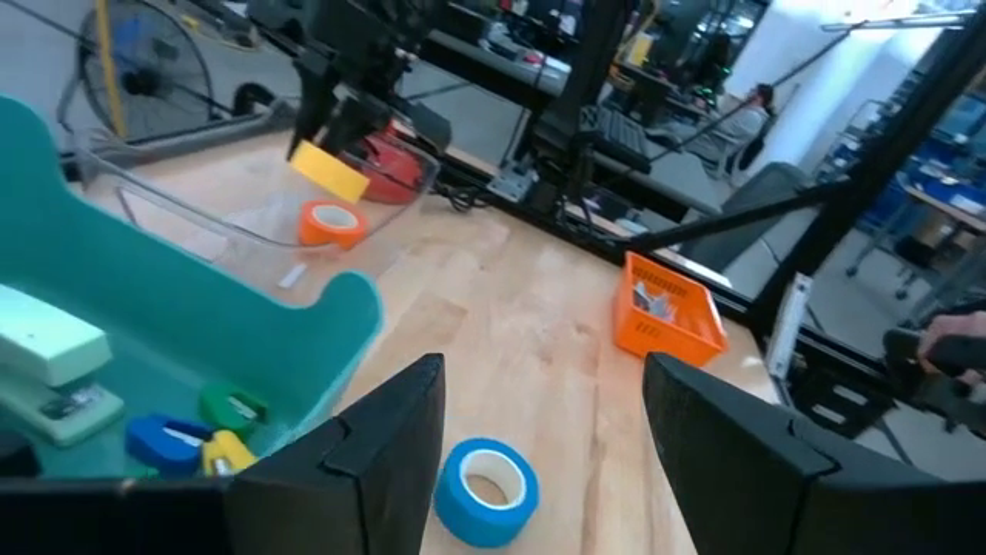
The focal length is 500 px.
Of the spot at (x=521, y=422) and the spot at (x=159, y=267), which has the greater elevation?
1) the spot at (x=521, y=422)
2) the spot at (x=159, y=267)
2

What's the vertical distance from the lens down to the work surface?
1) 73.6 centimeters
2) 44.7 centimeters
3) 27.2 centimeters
3

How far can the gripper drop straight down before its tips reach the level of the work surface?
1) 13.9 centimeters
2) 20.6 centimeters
2

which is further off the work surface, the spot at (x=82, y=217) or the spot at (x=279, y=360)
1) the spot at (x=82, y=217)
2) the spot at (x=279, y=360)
1

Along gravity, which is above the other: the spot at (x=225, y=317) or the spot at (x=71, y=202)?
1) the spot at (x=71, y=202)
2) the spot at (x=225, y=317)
1

